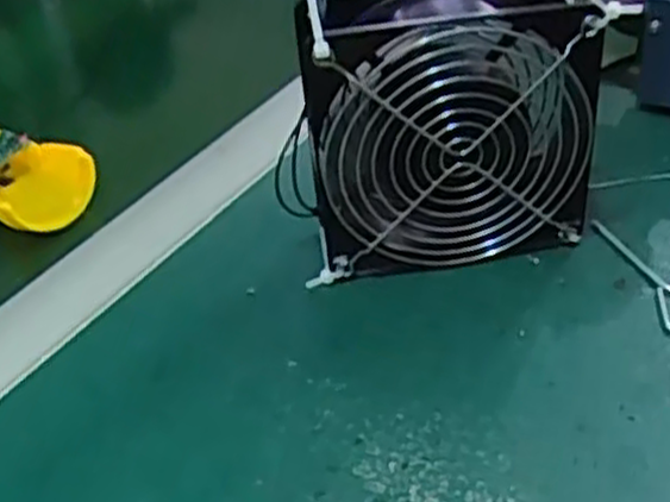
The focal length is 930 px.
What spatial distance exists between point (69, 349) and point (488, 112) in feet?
0.656

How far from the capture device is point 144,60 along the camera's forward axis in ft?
5.688

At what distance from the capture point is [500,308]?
400 millimetres

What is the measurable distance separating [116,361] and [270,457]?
0.279ft

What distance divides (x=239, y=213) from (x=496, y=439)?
0.597ft

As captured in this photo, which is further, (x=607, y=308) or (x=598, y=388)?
(x=607, y=308)

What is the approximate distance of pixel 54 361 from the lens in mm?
398

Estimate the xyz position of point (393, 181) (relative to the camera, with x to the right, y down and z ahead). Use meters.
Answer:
(0.025, -0.029, 0.389)

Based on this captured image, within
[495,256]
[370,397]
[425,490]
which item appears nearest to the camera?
[425,490]

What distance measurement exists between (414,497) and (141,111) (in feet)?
5.148

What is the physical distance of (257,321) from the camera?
408 mm

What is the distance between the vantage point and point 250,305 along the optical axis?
416mm

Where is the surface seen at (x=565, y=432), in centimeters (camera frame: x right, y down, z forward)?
(8.8, 7.0, 34.8)

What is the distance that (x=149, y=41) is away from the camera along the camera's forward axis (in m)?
1.682

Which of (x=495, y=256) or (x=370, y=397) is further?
(x=495, y=256)

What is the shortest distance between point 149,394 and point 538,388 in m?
0.156

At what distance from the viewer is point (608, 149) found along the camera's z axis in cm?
48.2

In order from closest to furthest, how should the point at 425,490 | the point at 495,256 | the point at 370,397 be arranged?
the point at 425,490 → the point at 370,397 → the point at 495,256

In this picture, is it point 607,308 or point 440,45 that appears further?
point 607,308

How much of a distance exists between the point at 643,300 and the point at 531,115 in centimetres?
9.6

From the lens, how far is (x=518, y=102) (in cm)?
37.0

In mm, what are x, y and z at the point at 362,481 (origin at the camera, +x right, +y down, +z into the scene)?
(10, 85, 341)

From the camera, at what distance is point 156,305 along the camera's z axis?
41.8 cm
